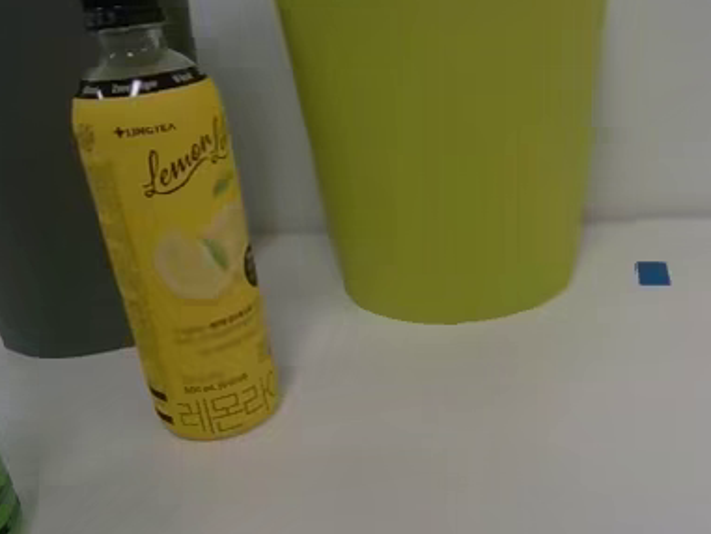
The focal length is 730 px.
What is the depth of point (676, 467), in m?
0.308
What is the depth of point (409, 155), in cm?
39.5
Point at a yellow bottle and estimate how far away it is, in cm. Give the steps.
Position in the image: (157, 155)
Edges: (101, 220), (237, 180)
Size in the image = √((237 − 101)² + (220 − 180)²) = 142 px
True size ≈ 6.1 cm
Distance = focal length × true size ÷ size in the image = 730 × 6.1 ÷ 142 = 31.4 cm
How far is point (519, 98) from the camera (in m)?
0.378
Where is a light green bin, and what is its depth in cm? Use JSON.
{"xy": [446, 73], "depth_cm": 36.7}
